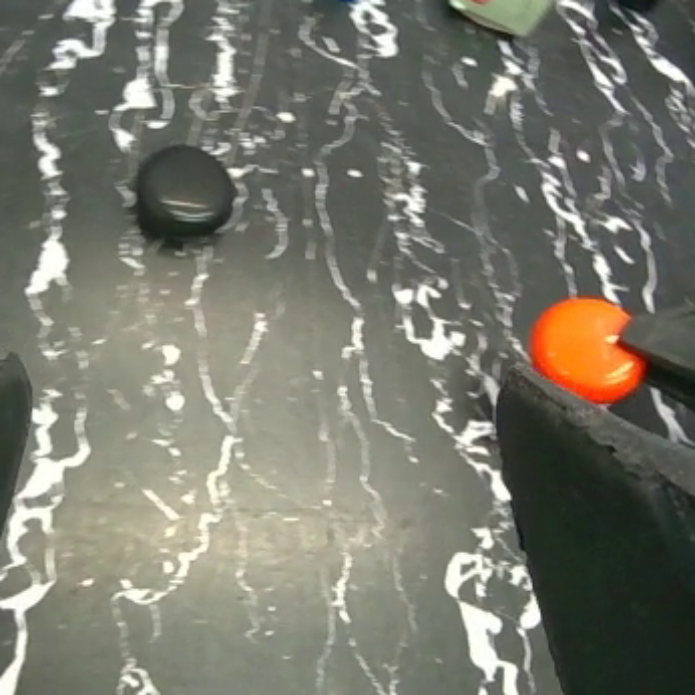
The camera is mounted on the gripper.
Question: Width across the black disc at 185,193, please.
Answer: 4.8 centimeters

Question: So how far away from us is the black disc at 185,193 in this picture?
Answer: 37.1 centimeters

